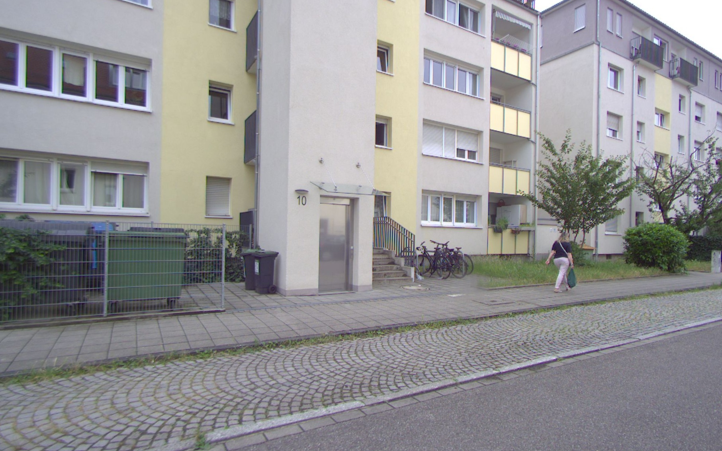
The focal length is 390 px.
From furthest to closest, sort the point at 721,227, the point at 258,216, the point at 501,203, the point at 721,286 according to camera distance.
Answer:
the point at 721,227 > the point at 501,203 > the point at 721,286 > the point at 258,216

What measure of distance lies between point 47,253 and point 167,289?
1737 millimetres

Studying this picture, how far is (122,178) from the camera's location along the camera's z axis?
1105 centimetres

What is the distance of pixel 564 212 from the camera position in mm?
16106

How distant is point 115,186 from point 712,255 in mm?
23938

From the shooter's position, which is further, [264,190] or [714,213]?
[714,213]

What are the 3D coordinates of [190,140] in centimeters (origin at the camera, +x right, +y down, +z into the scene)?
(-496, -239, 1153)

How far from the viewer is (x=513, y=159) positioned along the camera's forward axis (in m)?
20.1

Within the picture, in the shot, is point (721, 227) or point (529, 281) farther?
point (721, 227)

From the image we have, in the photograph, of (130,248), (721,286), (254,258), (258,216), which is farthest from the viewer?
(721,286)

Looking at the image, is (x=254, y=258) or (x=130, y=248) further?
(x=254, y=258)

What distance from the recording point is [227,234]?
10.6 m

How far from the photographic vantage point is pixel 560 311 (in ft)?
26.9

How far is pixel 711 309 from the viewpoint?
28.1ft

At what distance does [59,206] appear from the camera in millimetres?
10253

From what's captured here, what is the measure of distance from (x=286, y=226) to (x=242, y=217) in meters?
3.36

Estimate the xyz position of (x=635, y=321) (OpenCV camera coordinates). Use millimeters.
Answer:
(5194, 1736, 7317)

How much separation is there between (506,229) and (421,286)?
1006 cm

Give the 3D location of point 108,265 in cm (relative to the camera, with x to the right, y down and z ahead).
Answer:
(-407, 62, 636)

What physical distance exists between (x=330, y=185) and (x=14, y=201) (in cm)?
785

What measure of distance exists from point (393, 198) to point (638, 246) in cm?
1089

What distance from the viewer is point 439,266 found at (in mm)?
12534

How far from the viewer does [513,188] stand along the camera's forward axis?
1892cm
